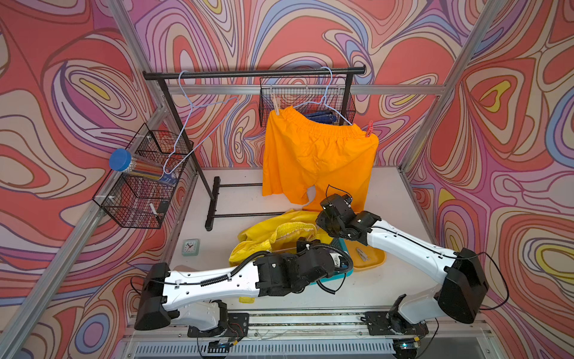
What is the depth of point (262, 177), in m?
1.030
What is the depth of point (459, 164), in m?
0.856
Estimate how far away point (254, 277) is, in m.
0.450
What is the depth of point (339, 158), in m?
0.766
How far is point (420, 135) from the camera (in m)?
1.083
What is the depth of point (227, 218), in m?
1.036
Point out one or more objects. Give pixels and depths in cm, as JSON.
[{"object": "grey clothespin in tray", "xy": [364, 257], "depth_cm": 87.4}, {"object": "mint small clock", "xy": [192, 246], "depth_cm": 90.9}, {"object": "red clothespin", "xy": [371, 126], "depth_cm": 105.1}, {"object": "beige clothespin", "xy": [277, 102], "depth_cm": 76.6}]
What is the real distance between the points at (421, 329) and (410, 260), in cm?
43.0
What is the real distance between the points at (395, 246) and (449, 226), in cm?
59.6
